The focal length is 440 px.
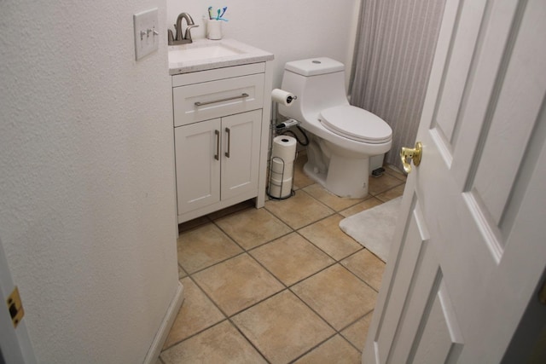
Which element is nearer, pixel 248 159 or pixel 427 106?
pixel 427 106

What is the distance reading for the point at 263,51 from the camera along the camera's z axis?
223 cm

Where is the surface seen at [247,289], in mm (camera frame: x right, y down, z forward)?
(-112, 479, 1971)

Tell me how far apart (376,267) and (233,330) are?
0.80 m

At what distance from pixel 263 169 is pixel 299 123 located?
45cm

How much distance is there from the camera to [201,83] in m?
1.99

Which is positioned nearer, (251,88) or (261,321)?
(261,321)

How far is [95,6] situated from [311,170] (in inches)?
87.2

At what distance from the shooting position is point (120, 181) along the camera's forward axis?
3.65ft

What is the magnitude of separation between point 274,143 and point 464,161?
1757mm

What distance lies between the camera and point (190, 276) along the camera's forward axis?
203 centimetres

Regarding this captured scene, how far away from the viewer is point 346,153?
2590 mm

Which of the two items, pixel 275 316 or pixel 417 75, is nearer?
pixel 275 316

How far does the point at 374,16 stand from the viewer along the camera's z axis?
288cm

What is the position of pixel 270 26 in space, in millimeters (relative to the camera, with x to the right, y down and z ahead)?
(-18, -928, 2645)

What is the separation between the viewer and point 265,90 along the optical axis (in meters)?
2.26

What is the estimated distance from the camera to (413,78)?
274 centimetres

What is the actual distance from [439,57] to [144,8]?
0.77 m

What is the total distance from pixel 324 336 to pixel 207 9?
173 centimetres

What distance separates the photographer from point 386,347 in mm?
1346

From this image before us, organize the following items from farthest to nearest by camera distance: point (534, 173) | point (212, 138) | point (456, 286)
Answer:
point (212, 138), point (456, 286), point (534, 173)

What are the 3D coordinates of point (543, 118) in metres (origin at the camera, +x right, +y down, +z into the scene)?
(0.37, -0.09, 0.61)

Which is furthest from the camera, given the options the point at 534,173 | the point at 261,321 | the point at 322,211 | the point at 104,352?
the point at 322,211
